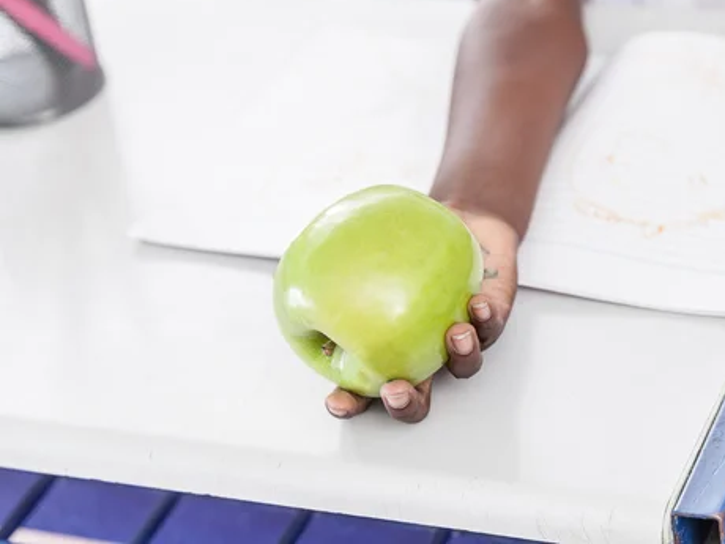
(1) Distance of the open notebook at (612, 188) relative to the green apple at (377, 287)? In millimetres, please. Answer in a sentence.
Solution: Measured point to point, the green apple at (377, 287) and the open notebook at (612, 188) are 173 mm apart.
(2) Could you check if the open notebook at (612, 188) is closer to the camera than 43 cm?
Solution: No.
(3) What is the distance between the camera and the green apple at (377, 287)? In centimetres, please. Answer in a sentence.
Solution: Looking through the camera, the green apple at (377, 287) is about 83.6 cm away.
